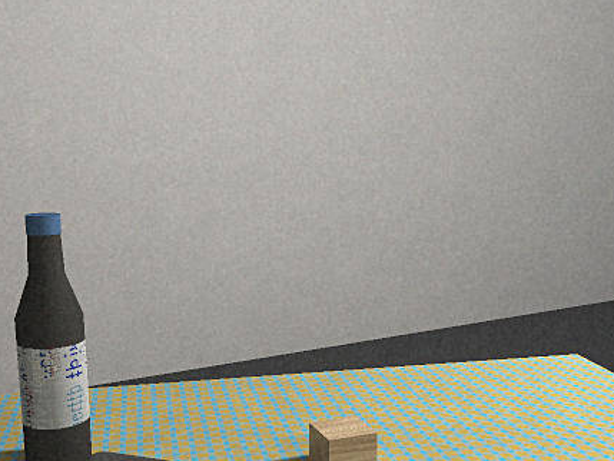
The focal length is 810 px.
the block at (342, 444) observed depth ... 71.9 centimetres
camera range to the bottle at (52, 355) ... 72.1 centimetres
viewer distance to the point at (63, 388) ... 72.9 centimetres
range to the point at (50, 444) ... 73.1 centimetres
3D dist the point at (50, 444) to the point at (594, 417) ... 55.7 centimetres
depth at the point at (63, 305) ... 72.7 centimetres
measured depth of the point at (29, 347) ... 72.1 centimetres
distance the block at (342, 444) to the bottle at (52, 355) ... 27.0 centimetres
